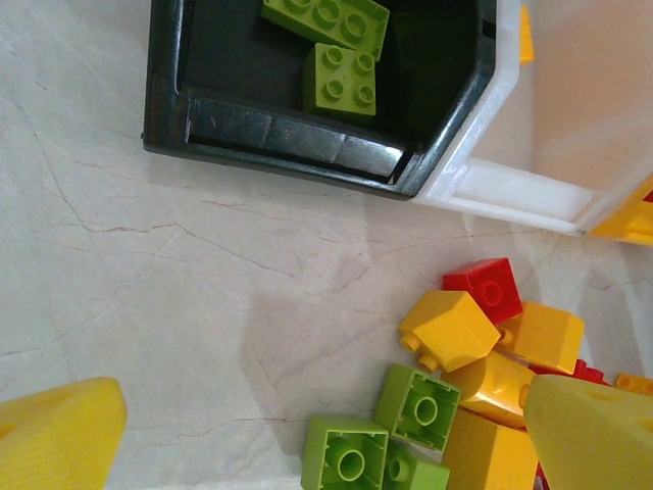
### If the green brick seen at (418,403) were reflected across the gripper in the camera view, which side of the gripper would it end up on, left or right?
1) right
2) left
2

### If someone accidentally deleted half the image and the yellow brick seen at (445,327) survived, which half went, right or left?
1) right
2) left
2

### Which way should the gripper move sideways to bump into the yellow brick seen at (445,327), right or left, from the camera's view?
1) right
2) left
1

